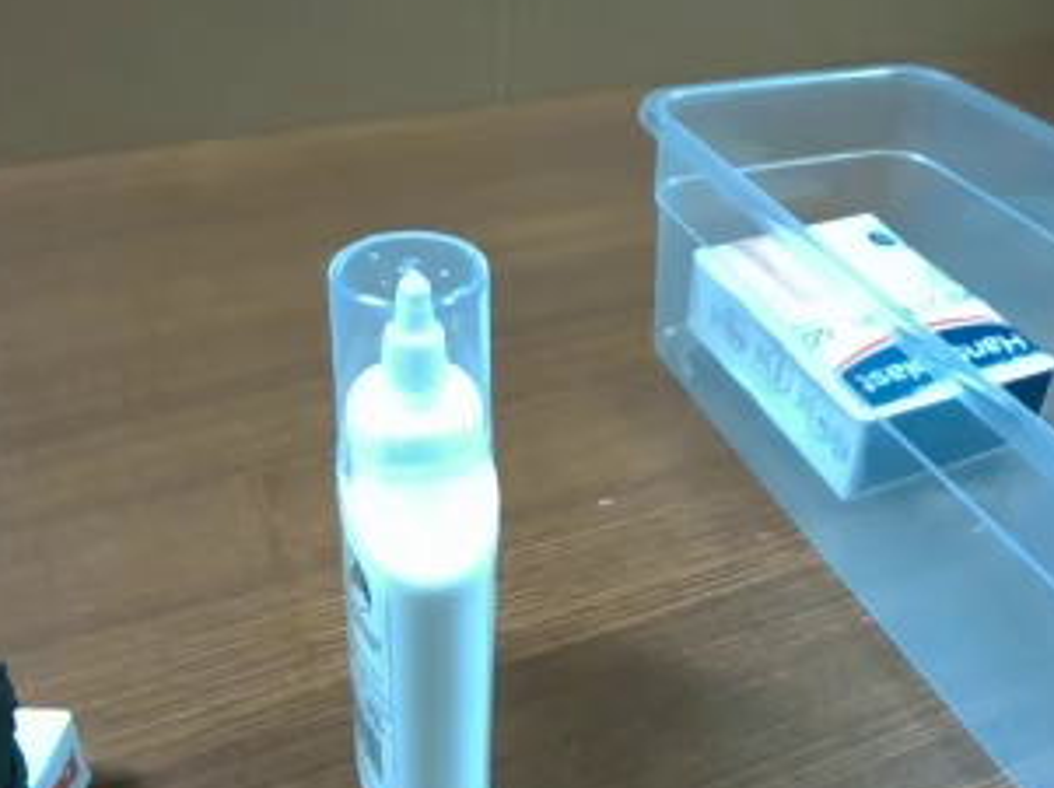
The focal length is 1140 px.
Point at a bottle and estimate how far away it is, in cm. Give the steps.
Location: (418, 492)
Edge pixels: (345, 550), (495, 542)
Span in the image = √((495 - 345)² + (550 - 542)²) = 150 px
Actual span ≈ 2.9 cm
Depth = focal length · actual span / span in the image = 1140 · 2.9 / 150 = 22.0 cm
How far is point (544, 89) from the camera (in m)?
0.653
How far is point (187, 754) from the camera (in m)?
0.277
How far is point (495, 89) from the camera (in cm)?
64.0
